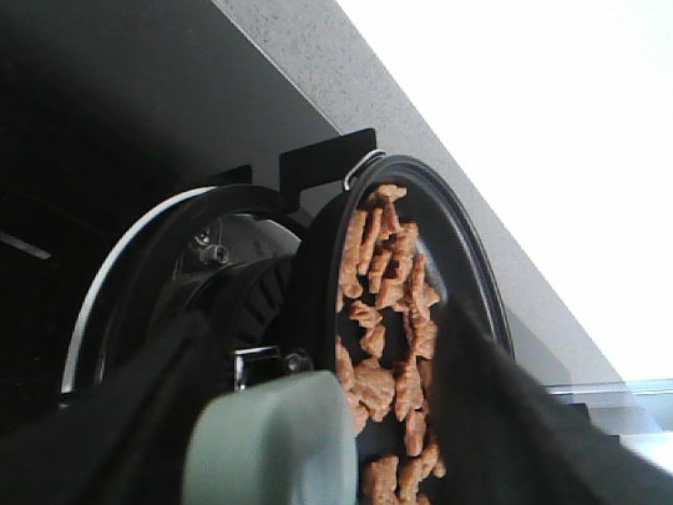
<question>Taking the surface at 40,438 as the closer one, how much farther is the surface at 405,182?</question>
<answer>Roughly 17.2 cm.</answer>
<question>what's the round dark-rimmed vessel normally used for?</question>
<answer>frying or cooking food</answer>
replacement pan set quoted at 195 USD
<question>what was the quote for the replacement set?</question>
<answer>195 USD</answer>
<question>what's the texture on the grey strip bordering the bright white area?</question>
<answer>fine dark speckles</answer>
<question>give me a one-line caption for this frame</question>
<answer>A dark pan holding brown, meat-like pieces, with a pale-green handle in the foreground.</answer>
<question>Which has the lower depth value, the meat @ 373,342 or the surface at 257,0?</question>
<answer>The meat @ 373,342.</answer>
